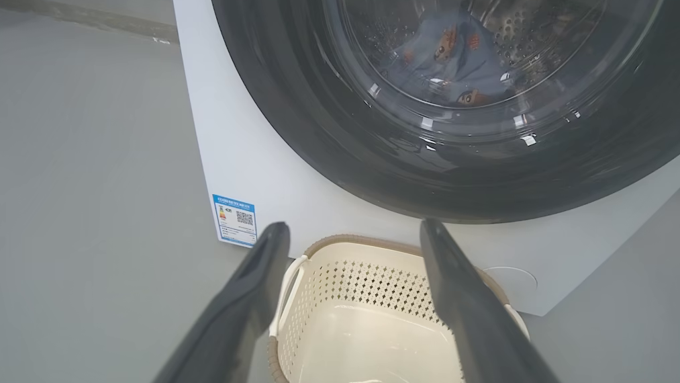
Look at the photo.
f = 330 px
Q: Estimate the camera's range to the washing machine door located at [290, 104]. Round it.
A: approximately 33 cm
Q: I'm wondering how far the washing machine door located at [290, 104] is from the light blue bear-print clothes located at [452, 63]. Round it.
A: approximately 22 cm
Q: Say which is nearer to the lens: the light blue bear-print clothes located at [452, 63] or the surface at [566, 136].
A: the surface at [566, 136]
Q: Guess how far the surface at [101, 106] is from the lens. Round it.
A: approximately 77 cm
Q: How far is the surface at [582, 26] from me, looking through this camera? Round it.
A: approximately 29 cm
